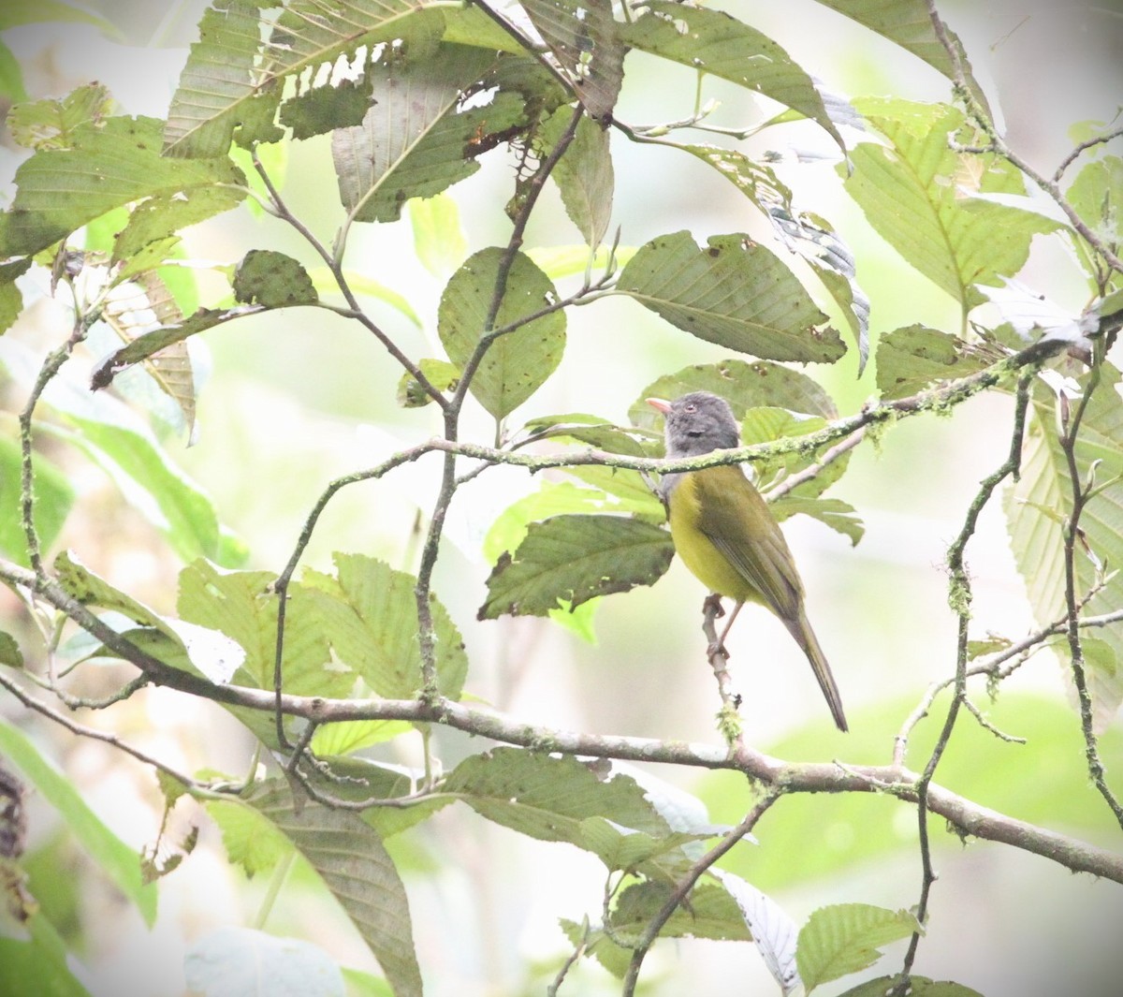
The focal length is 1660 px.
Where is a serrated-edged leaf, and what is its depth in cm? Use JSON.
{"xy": [551, 793], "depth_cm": 55.5}
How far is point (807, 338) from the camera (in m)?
0.53
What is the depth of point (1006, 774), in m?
0.77
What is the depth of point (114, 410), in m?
0.61
